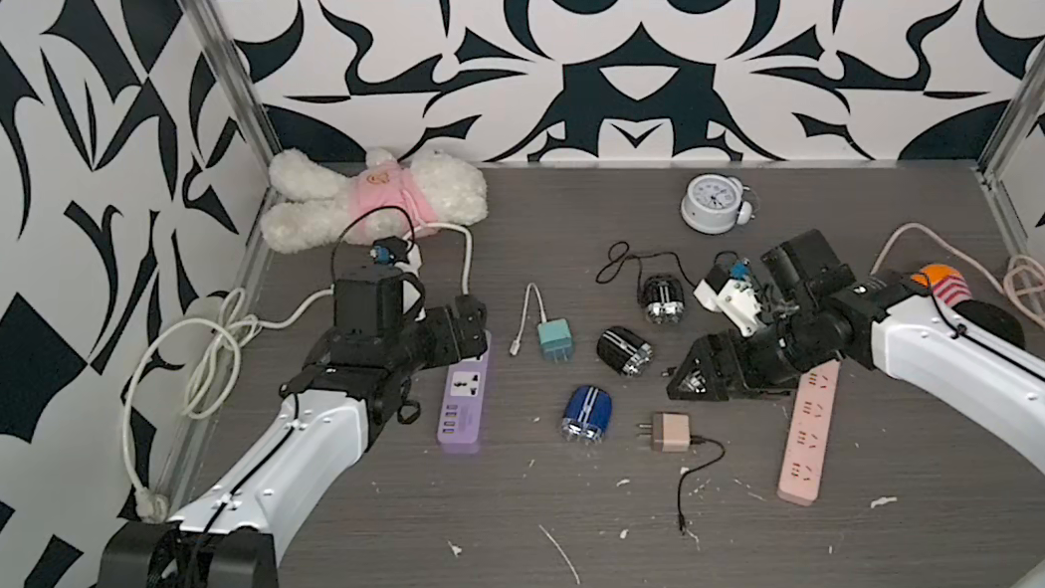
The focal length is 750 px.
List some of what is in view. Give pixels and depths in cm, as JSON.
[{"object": "black cable of blue shaver", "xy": [697, 438], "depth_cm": 92.1}, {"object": "small white alarm clock", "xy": [712, 204], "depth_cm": 112.4}]
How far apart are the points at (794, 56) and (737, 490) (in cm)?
62.1
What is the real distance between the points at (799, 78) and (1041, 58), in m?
0.343
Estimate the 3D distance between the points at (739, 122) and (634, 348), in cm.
44.9
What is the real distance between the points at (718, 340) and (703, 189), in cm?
42.1
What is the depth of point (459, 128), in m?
1.207
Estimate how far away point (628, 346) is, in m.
0.975
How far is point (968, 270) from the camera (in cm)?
103.8
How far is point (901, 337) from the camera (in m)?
0.595
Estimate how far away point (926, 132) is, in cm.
122.3
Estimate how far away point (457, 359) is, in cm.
79.8
